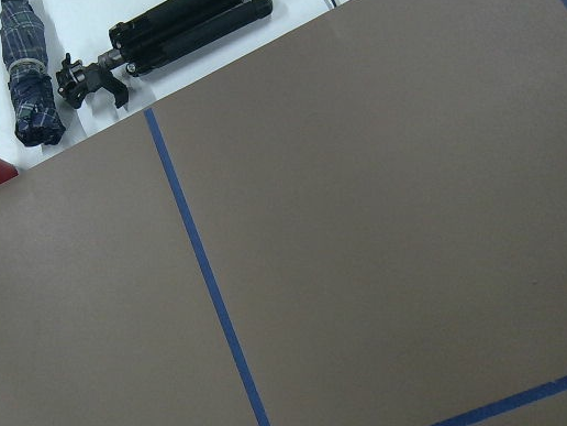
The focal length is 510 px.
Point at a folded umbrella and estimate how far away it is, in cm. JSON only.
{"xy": [33, 68], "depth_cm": 68.1}
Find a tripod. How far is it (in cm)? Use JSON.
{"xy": [176, 31], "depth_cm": 63.7}
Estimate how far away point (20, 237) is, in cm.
57.4
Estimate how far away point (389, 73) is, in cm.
49.1
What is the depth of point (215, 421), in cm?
47.7
